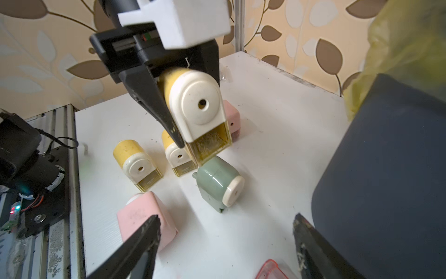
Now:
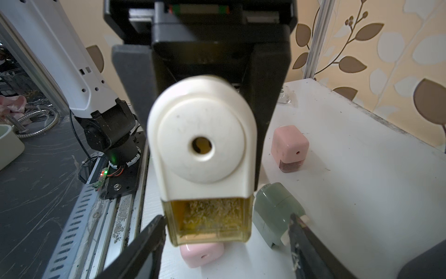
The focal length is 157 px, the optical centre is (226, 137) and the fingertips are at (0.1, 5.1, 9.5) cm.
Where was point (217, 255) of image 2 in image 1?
[168, 240]
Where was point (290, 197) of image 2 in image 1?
[224, 165]
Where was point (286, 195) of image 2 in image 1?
[221, 164]
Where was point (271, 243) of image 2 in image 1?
[219, 208]
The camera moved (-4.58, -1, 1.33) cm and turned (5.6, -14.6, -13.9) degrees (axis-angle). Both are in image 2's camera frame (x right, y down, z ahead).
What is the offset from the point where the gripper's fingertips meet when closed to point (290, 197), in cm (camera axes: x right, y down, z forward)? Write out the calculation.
Same point in image 1: (224, 165)
Lens distortion: small
Corrected for the turn = (224, 165) rotated by (-5.6, 14.6, 13.9) degrees = (256, 186)
Shift in x = 256 - 290 = -34 px
Pixels from centre = 256 - 226 = 30 px
Depth = (focal length * move right - pixels from centre * move ahead) / shift = (157 * (-4.58) - 30 * 1.33) / (-34) = (-719.06 - 39.9) / (-34) = -758.96 / (-34) = 22.3 cm
Right of the camera ≈ 9.0 cm
Down from the camera ≈ 8.0 cm
Offset = (right, down, depth) - fingertips = (9.0, 8.0, 22.3) - (0.1, 5.1, 9.5) = (8.9, 2.9, 12.8) cm
Between the fingers? no
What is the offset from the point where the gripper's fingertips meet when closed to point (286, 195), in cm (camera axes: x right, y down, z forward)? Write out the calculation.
Same point in image 1: (221, 164)
Lens distortion: small
Corrected for the turn = (221, 164) rotated by (-5.6, 14.6, 13.9) degrees = (253, 184)
Shift in x = 253 - 286 = -33 px
Pixels from centre = 253 - 226 = 27 px
Depth = (focal length * move right - pixels from centre * move ahead) / shift = (157 * (-4.58) - 27 * 1.33) / (-33) = (-719.06 - 35.91) / (-33) = -754.97 / (-33) = 22.9 cm
Right of the camera ≈ 8.8 cm
Down from the camera ≈ 8.0 cm
Offset = (right, down, depth) - fingertips = (8.8, 8.0, 22.9) - (0.1, 5.1, 9.5) = (8.7, 2.9, 13.4) cm
Between the fingers? no
